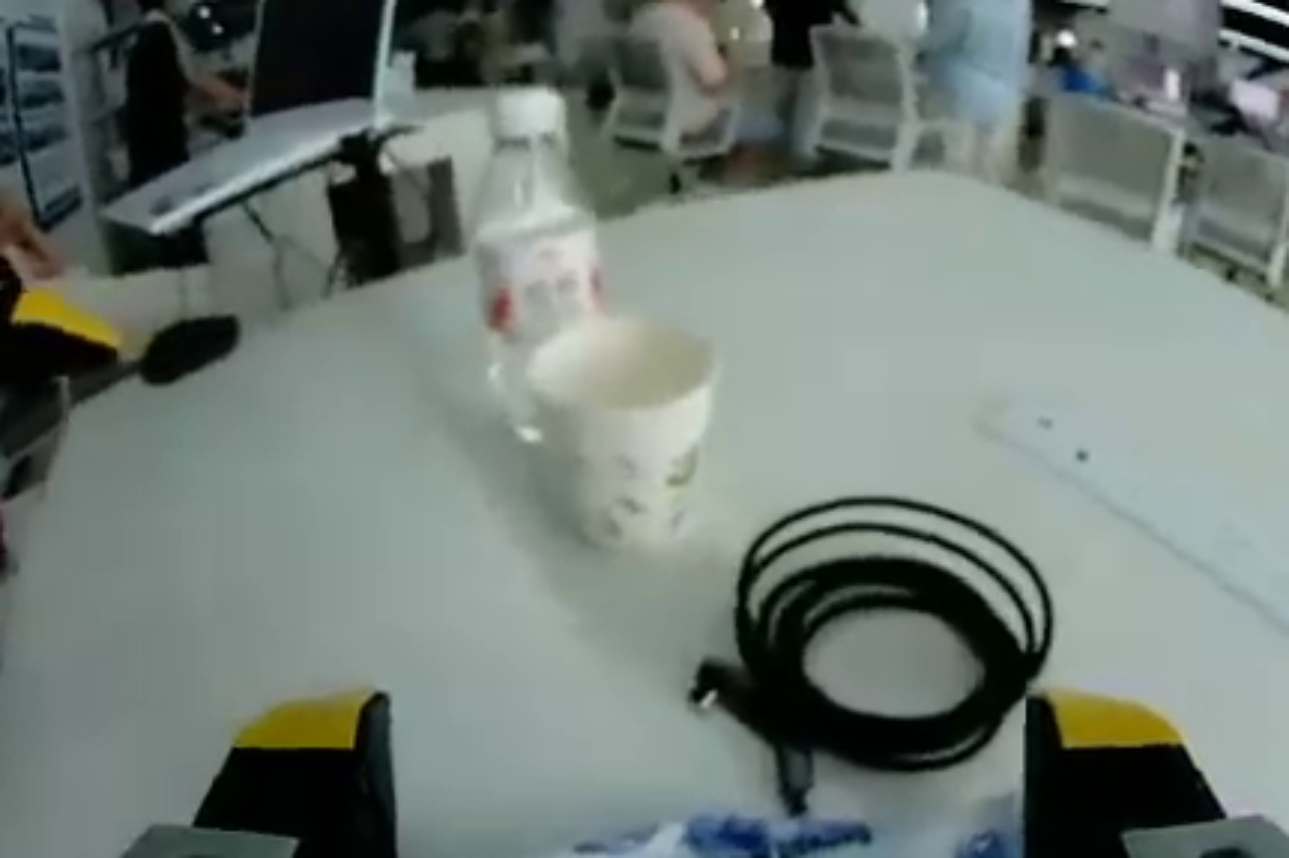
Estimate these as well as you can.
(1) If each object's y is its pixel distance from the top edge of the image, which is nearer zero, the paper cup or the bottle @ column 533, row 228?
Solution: the bottle
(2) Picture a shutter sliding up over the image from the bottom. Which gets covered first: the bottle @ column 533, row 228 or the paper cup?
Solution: the paper cup
